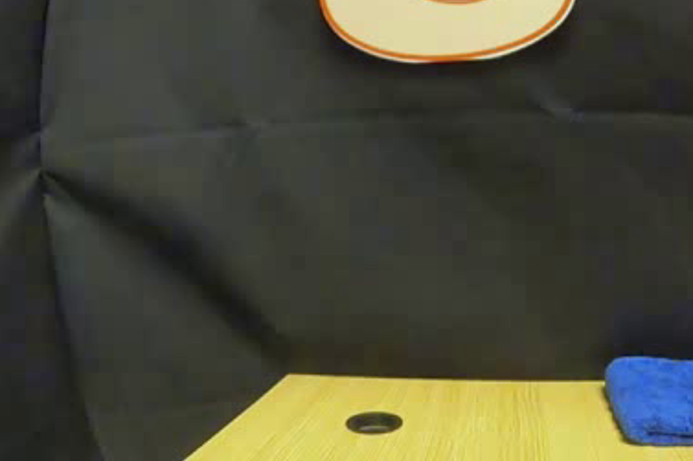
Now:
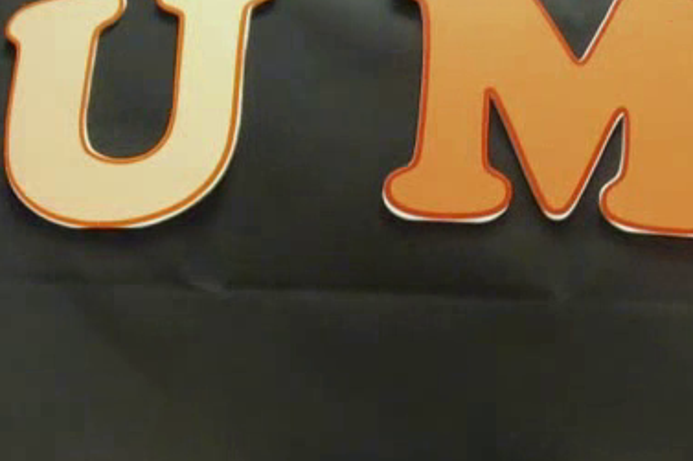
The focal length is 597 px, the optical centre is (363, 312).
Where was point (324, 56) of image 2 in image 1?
out of view
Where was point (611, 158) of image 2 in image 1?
out of view
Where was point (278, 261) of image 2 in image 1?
[629, 92]
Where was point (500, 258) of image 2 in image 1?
out of view
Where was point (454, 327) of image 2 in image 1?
out of view
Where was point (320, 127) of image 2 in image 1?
out of view
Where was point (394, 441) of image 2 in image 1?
out of view
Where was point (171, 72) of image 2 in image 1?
out of view
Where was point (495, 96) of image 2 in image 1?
out of view
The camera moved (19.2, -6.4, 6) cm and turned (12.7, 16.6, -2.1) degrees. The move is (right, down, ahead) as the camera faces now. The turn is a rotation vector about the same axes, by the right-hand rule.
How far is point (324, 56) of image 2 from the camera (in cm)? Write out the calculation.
Match in image 1: out of view, so can't triangulate
Depth ~ 53.9 cm
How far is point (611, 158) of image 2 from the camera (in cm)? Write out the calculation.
Match in image 1: out of view, so can't triangulate
Depth ~ 52.6 cm
